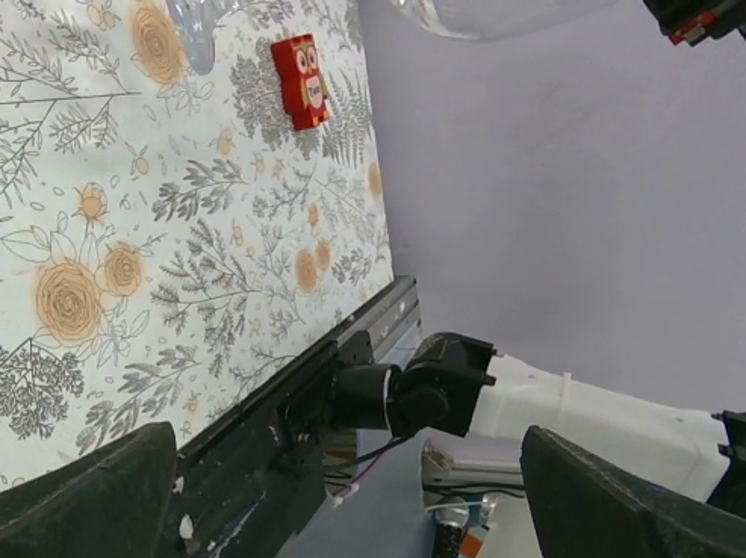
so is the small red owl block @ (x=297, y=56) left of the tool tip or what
Yes.
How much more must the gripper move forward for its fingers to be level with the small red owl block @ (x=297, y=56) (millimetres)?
418 mm.
